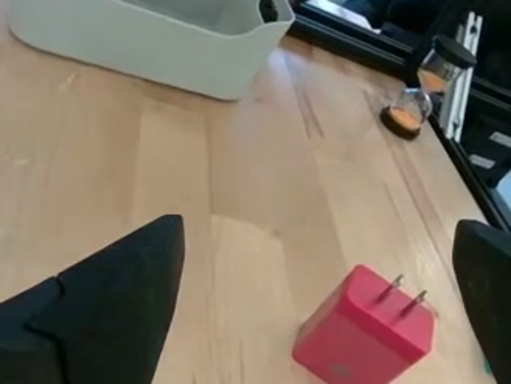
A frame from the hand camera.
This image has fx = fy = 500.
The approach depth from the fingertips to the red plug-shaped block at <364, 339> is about 9.2 cm.
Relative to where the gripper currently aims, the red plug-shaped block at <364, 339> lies 3.3 cm right and 10.6 cm down.
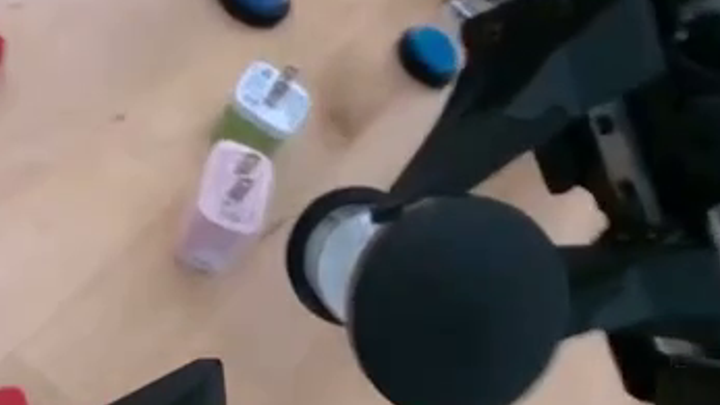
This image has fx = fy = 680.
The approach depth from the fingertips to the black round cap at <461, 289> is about 3.0 cm.
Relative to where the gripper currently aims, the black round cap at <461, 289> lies 0.4 cm right and 0.6 cm up.
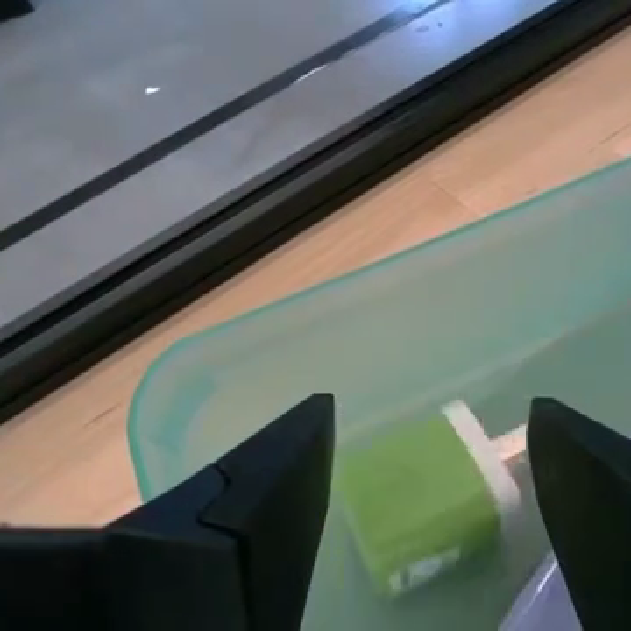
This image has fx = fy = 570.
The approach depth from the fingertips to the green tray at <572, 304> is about 8.9 cm.
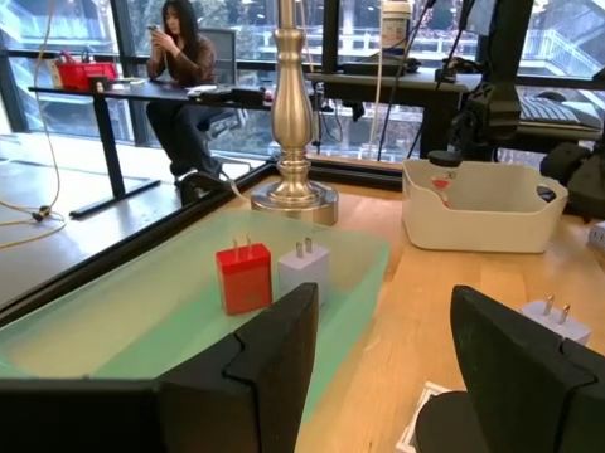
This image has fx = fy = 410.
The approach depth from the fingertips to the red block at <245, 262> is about 24.1 cm.
